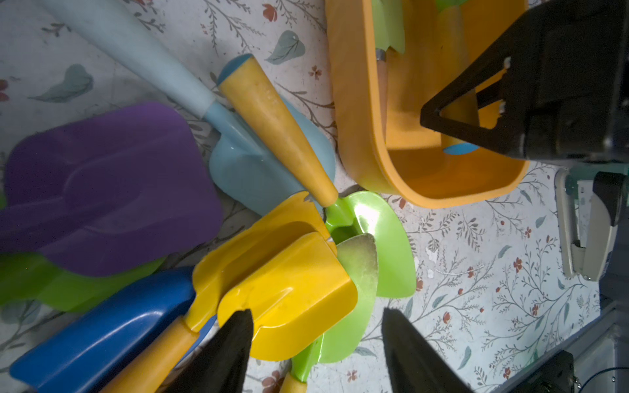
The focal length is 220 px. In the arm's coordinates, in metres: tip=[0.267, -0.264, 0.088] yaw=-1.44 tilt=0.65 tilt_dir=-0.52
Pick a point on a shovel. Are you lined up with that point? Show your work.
Shovel: pixel (363, 213)
Spot straight below the gripper: (281, 283)
Offset right in the picture: about 0.077 m
Offset up in the picture: about 0.039 m
Picture right, in the arm's axes = (cos(yaw), sin(yaw)) = (cos(-1.44), sin(-1.44)) = (0.130, -0.991)
Picture up, in the arm's axes = (-sin(yaw), cos(yaw)) = (0.991, 0.130)
Move = offset right * picture right + offset up * picture up = 0.077 * (0.130, -0.991) + 0.039 * (0.991, 0.130) = (0.049, -0.071) m
New position = tip + move = (0.267, -0.264) + (0.049, -0.071) = (0.316, -0.335) m
Distance to move = sqrt(0.049^2 + (-0.071)^2) = 0.086 m
Lined up (within 0.02 m)? 0.086 >= 0.02, so no
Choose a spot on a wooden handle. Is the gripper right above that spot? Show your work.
Wooden handle: pixel (245, 86)
Spot straight below the gripper: (281, 283)
Offset right in the picture: about -0.026 m
Offset up in the picture: about 0.103 m
Picture right, in the arm's axes = (cos(yaw), sin(yaw)) = (cos(-1.44), sin(-1.44)) = (0.130, -0.991)
Picture up, in the arm's axes = (-sin(yaw), cos(yaw)) = (0.991, 0.130)
Move = offset right * picture right + offset up * picture up = -0.026 * (0.130, -0.991) + 0.103 * (0.991, 0.130) = (0.099, 0.039) m
New position = tip + move = (0.267, -0.264) + (0.099, 0.039) = (0.366, -0.225) m
Distance to move = sqrt(0.099^2 + 0.039^2) = 0.106 m
Lined up (within 0.02 m)? 0.106 >= 0.02, so no
